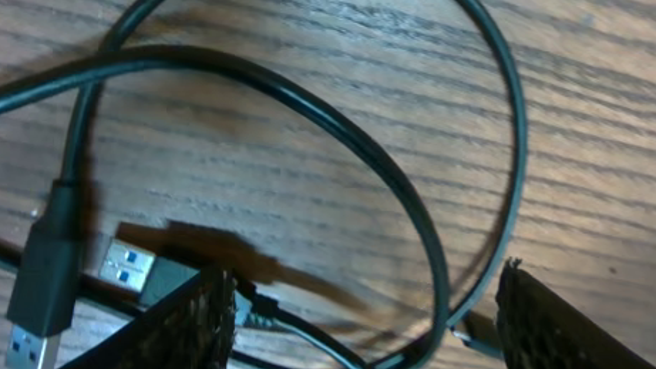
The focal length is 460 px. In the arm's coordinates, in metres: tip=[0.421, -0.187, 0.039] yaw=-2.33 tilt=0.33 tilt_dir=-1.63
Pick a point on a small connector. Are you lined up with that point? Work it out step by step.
Small connector: at (32, 354)
Going straight down, the gripper lands at: (331, 206)
Error right in the picture ≈ -0.078 m
Error up in the picture ≈ -0.028 m
Picture right, in the arm's axes = (cos(yaw), sin(yaw)) = (cos(-2.33), sin(-2.33)) = (-0.688, -0.725)
Picture up, in the arm's axes = (-sin(yaw), cos(yaw)) = (0.725, -0.688)
Move = error right * picture right + error up * picture up = -0.078 * (-0.688, -0.725) + (-0.028) * (0.725, -0.688) = (0.033, 0.076) m
New position = tip + move = (0.421, -0.187) + (0.033, 0.076) = (0.454, -0.111) m
Length of the move = sqrt(0.033^2 + 0.076^2) = 0.083 m
Lined up (within 0.02 m)? 0.083 >= 0.02, so no
